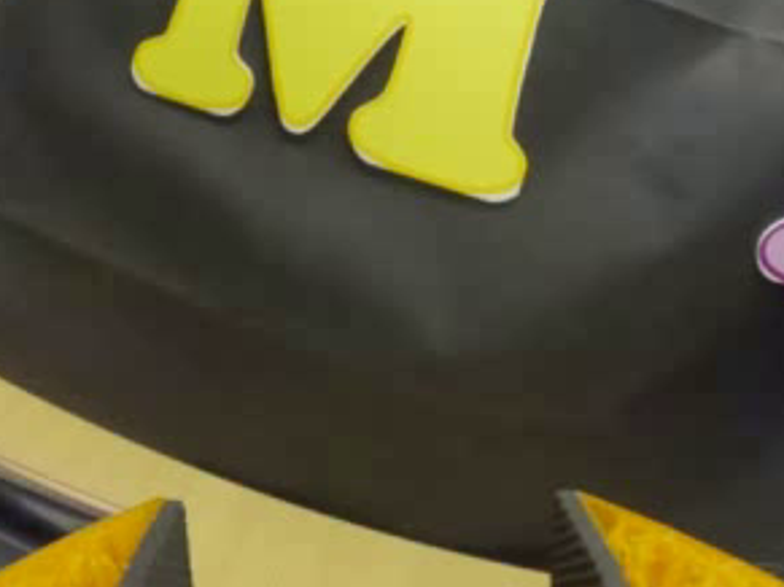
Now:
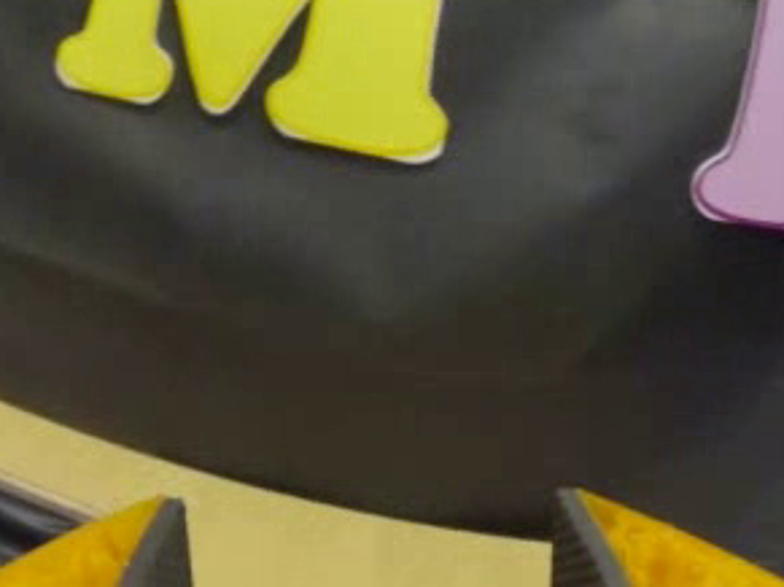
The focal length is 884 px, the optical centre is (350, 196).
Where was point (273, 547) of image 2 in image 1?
[309, 568]
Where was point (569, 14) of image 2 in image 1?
[654, 66]
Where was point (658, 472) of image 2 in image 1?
[684, 516]
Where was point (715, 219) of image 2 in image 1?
[774, 280]
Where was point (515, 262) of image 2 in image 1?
[575, 305]
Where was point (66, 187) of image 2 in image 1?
[128, 190]
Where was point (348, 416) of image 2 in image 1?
[389, 442]
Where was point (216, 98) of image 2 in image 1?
[297, 117]
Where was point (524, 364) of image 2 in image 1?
[568, 404]
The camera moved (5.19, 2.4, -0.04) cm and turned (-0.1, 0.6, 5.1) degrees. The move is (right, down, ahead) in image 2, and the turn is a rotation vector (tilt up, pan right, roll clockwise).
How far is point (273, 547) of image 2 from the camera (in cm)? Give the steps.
Match in image 1: (309, 568)
Lens distortion: too large to triangulate
Depth: about 71.1 cm
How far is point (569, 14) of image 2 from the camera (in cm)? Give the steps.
Match in image 1: (654, 66)
Lens distortion: too large to triangulate
Depth: about 69.0 cm
